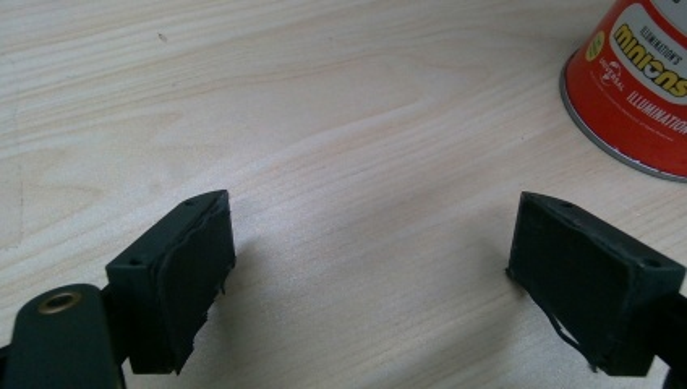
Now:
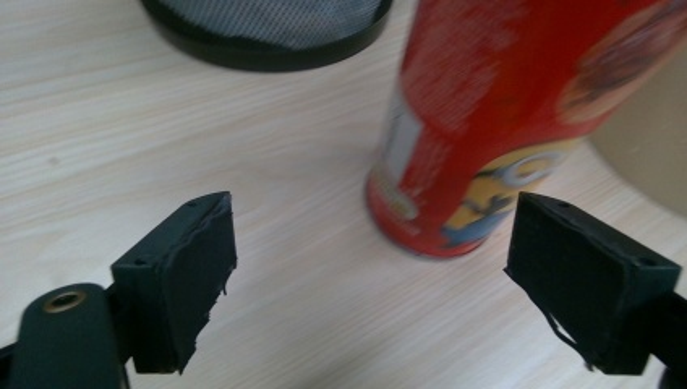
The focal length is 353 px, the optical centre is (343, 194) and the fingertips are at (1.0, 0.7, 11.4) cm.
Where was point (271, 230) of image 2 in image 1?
[440, 128]
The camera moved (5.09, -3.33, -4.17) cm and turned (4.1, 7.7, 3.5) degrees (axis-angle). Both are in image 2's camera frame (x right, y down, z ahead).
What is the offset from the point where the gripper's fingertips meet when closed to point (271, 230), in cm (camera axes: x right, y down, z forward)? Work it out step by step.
Match in image 1: (440, 128)
Lens distortion: small
Without the rotation = (440, 128) rotated by (-4.1, -7.7, -3.5) degrees = (386, 151)
Disparity in x = 386 − 271 = 115 px
Pixels from centre = 386 − 343 = 43 px
Depth = (focal length × move right − pixels from centre × move ahead) / disparity = (353 × 5.09 − 43 × (-4.17)) / 115 = (1796.77 − (-179.31)) / 115 = 1976.08 / 115 = 17.2 cm
Right of the camera = (x − centre x) × depth / focal length = (271 − 343) × 17.2 / 353 = -3.5 cm
Down from the camera = (y − centre y) × depth / focal length = (230 − 194) × 17.2 / 353 = 1.8 cm
Offset = (right, down, depth) − fingertips = (-3.5, 1.8, 17.2) − (1.0, 0.7, 11.4) = (-4.5, 1.1, 5.8) cm
Between the fingers? no
